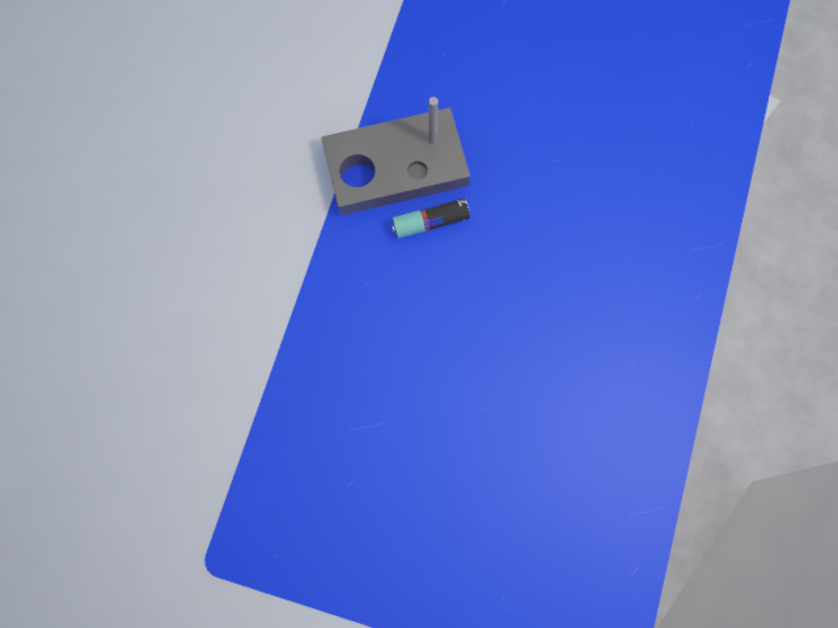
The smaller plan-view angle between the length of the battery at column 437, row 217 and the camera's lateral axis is 16 deg.
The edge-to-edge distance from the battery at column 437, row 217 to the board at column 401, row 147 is 0.011 m.
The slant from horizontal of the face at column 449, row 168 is 0 deg.
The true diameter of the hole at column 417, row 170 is 0.014 m.
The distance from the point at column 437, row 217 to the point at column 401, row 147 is 0.055 m.
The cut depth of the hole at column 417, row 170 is 0.005 m.
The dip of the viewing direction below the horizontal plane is 74 deg.
